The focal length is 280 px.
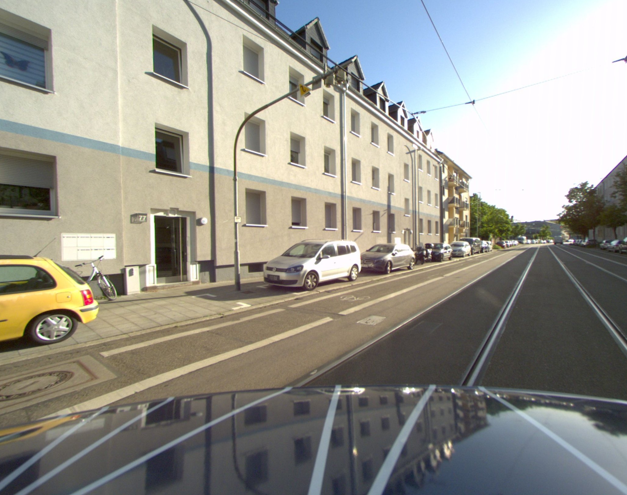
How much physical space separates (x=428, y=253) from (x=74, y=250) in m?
17.8

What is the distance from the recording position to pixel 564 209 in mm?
60358

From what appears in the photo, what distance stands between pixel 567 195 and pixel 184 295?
265ft

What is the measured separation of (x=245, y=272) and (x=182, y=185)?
3.94m

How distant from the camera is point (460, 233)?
4052cm

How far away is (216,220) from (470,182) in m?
44.4

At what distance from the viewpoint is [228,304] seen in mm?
8010

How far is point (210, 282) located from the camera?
1057 cm

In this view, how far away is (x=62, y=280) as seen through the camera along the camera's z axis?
16.9 ft

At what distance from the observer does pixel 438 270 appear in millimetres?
16196

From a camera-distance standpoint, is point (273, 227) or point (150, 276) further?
point (273, 227)

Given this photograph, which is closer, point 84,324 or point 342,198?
point 84,324

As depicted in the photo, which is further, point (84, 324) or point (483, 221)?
point (483, 221)

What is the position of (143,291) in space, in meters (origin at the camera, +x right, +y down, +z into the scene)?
(-5.07, 1.33, 8.95)

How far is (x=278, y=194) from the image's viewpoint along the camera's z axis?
41.7 feet

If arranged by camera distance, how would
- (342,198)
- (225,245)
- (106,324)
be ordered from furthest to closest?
(342,198) > (225,245) > (106,324)

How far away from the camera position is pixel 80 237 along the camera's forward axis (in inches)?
306

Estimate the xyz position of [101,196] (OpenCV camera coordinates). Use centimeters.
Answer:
(-564, -137, 808)

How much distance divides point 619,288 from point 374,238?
12.6m

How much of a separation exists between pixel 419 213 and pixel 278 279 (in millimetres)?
21093

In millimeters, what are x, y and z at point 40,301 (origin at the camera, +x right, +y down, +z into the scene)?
(-4157, 826, 4719)

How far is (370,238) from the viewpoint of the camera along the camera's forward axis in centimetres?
1891

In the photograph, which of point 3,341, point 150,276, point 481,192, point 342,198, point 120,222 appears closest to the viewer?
point 3,341
